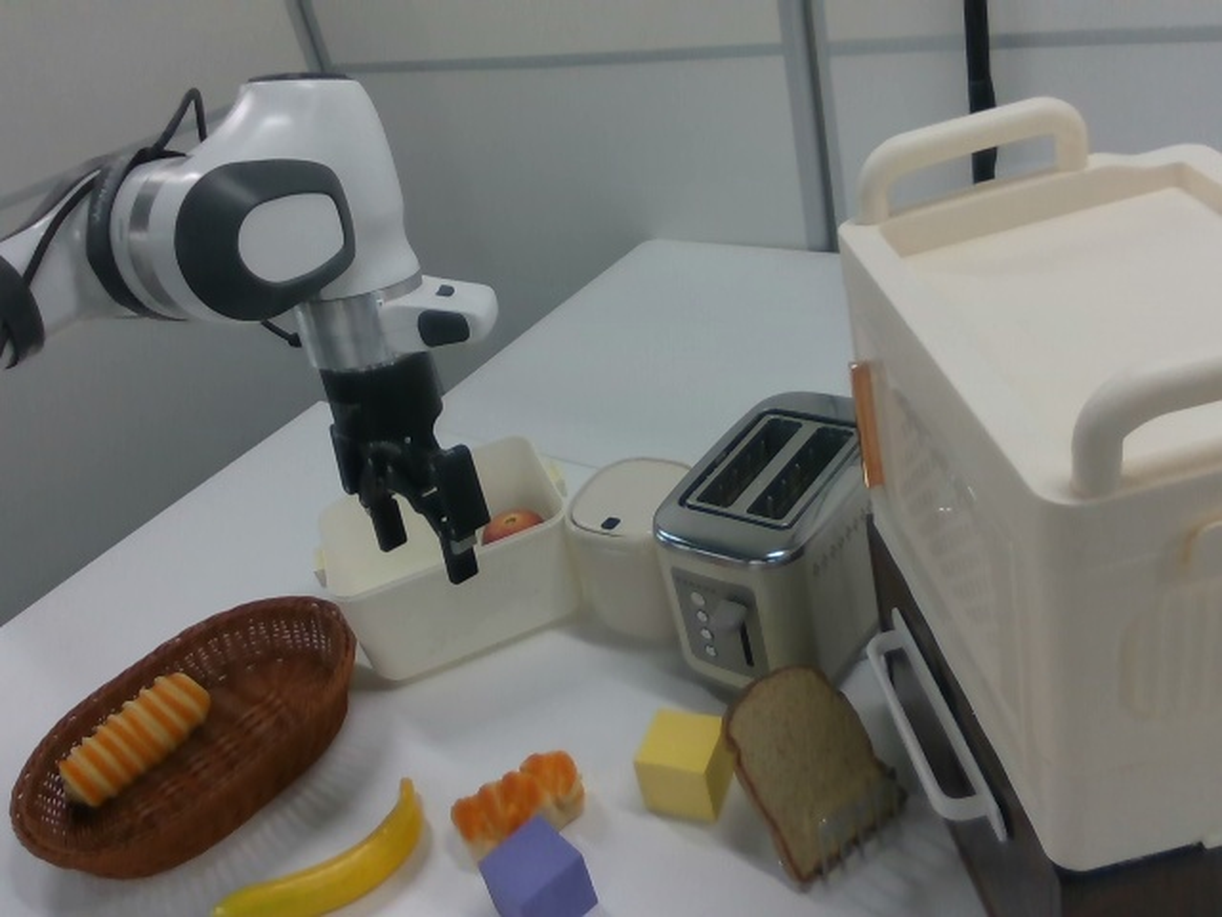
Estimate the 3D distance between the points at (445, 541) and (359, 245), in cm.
20.8
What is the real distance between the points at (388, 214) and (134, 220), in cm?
15.1
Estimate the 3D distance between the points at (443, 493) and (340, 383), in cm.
9.9
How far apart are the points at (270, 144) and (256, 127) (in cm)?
1.3
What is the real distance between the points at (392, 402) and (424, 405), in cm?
2.5
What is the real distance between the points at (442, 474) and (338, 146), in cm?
21.5
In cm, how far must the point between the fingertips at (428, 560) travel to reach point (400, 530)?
4.5
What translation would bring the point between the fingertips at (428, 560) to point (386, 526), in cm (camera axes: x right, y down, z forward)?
-3.5, -2.4, 2.1
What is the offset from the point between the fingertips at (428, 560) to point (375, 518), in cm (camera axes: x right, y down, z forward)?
-4.2, -3.0, 1.2
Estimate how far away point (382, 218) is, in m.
0.724
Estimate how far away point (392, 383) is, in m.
0.760
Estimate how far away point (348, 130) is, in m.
0.697
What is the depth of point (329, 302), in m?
0.727
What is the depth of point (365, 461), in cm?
81.8
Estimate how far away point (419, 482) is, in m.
0.795
